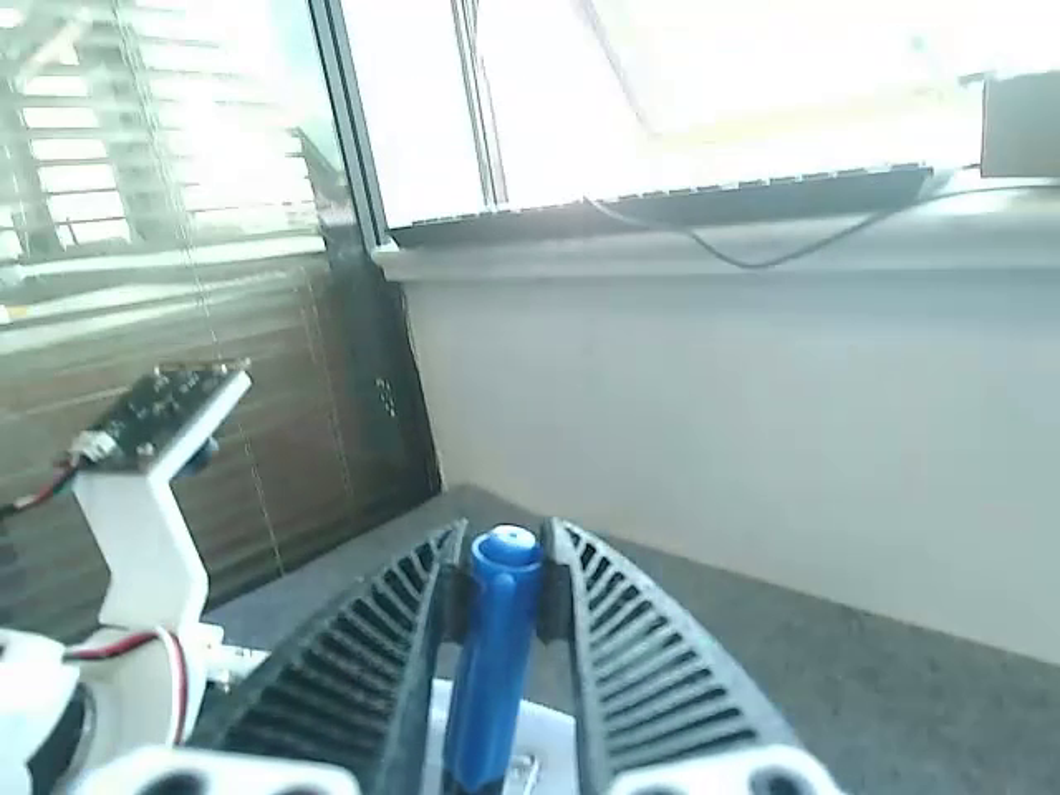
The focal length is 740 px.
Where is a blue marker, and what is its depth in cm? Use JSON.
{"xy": [505, 555], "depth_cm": 12.0}
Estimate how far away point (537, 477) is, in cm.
76.0
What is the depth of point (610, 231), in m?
0.56
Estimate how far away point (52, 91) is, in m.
0.66
